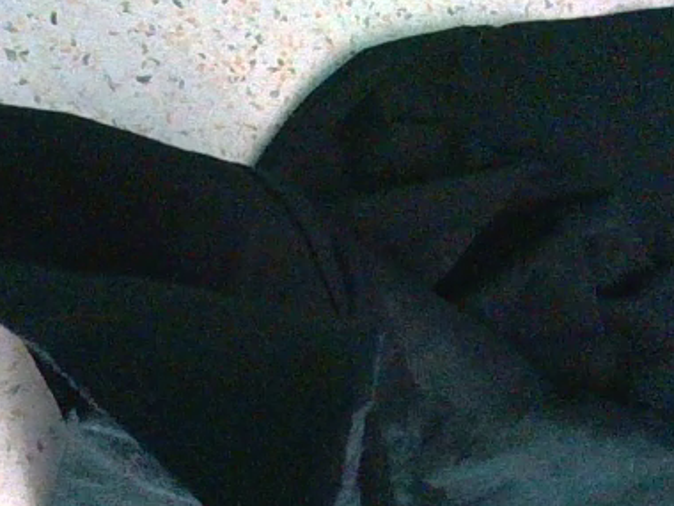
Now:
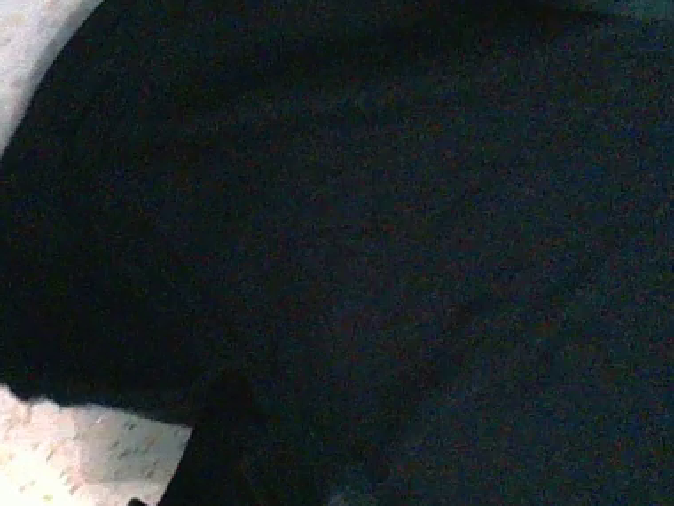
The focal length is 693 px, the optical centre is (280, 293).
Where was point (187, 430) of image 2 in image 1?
out of view
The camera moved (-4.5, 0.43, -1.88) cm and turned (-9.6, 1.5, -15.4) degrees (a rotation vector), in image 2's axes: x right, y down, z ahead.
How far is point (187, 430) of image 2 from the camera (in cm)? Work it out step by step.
Same point in image 1: out of view, so can't triangulate
Depth by eye: about 24.0 cm
